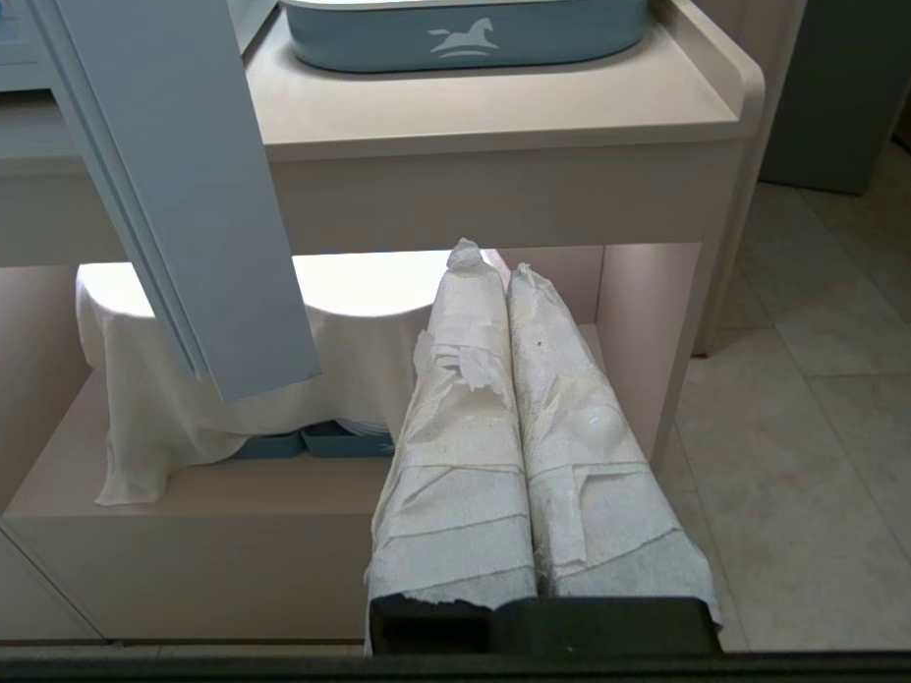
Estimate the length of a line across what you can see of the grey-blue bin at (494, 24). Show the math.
True size ≈ 31.1 cm
Opposite edges: (289, 24), (645, 24)
Size in the image = 645 - 289 = 356 px
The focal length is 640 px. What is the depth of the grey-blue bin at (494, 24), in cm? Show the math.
Distance = focal length × true size / size in the image = 640 × 31.1 / 356 = 55.9 cm
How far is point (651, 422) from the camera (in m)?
0.695
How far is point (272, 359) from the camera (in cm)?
23.8
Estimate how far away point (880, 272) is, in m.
1.662
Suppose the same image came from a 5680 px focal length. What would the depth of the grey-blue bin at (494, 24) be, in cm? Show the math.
Distance = focal length × true size / size in the image = 5680 × 31.1 / 356 = 496.2 cm
